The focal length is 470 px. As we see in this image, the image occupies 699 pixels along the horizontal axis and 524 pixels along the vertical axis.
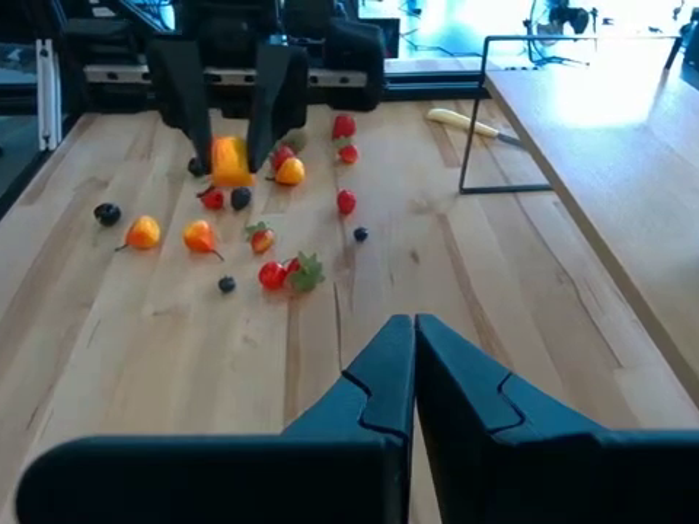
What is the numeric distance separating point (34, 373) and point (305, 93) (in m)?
0.31

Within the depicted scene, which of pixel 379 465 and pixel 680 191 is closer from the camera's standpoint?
pixel 379 465

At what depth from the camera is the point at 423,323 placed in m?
0.10

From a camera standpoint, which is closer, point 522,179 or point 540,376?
point 540,376

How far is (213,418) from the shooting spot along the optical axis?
0.35m

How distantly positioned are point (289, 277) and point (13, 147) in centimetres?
48.3

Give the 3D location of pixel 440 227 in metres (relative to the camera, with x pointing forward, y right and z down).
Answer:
(0.513, 0.100, -0.037)

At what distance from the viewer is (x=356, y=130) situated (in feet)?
2.23

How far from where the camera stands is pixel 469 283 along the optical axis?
449 millimetres

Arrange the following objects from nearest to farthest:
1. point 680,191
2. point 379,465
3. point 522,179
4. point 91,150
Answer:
point 379,465
point 680,191
point 522,179
point 91,150

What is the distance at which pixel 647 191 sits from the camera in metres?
0.31

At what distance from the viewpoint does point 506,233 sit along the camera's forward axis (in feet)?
1.65

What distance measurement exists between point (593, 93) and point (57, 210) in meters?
0.58

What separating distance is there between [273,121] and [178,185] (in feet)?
1.14

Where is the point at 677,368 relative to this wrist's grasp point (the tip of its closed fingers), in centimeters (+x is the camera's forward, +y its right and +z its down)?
(10.3, 13.7, 3.1)

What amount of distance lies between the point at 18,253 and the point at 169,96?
0.33 m

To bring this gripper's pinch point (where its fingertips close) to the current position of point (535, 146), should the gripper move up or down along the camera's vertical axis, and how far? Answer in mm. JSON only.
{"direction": "up", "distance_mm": 108}

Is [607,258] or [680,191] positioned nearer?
[607,258]

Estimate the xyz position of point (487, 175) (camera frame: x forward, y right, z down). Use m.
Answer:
(0.587, 0.174, -0.109)

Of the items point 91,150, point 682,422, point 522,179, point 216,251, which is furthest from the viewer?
point 91,150

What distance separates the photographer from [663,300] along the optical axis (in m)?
0.24

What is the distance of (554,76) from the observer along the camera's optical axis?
0.46 metres

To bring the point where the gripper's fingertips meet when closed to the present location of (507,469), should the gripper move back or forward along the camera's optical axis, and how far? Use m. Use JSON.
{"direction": "back", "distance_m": 0.053}

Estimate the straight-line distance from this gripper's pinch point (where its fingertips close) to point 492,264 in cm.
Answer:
38.2

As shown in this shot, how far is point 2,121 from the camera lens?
71.5 centimetres

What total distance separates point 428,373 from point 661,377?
372 millimetres

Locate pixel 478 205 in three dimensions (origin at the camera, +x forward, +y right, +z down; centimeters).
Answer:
(54.1, 15.0, -6.5)
